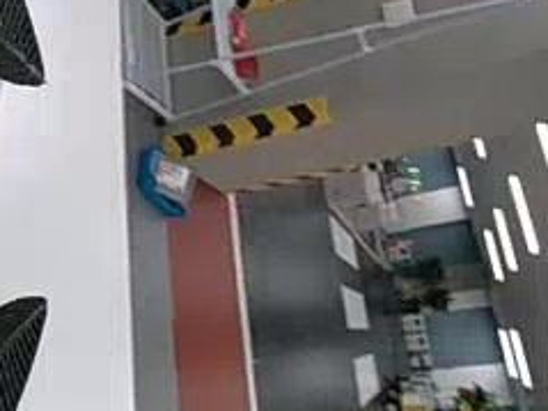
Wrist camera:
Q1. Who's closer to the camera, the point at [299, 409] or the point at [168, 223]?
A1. the point at [168, 223]

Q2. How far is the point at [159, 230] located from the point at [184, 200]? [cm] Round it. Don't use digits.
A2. seventeen centimetres

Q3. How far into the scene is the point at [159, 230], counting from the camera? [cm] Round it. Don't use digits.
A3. two hundred fifteen centimetres

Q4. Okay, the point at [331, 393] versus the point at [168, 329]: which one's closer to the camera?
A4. the point at [168, 329]

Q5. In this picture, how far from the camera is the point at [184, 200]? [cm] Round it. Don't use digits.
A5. two hundred sixteen centimetres

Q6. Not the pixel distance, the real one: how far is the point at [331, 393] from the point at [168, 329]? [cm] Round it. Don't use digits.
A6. three hundred seventeen centimetres

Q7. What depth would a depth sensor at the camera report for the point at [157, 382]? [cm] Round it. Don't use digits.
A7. one hundred ninety centimetres

